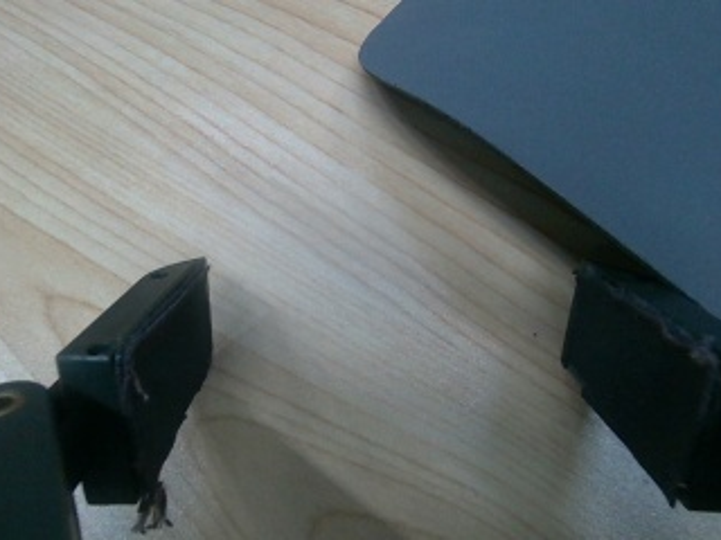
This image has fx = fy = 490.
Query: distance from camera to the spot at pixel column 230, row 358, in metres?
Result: 0.104 m
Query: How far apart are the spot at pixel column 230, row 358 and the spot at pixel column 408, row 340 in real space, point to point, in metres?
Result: 0.039 m
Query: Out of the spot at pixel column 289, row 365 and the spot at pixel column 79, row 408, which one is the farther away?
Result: the spot at pixel column 289, row 365
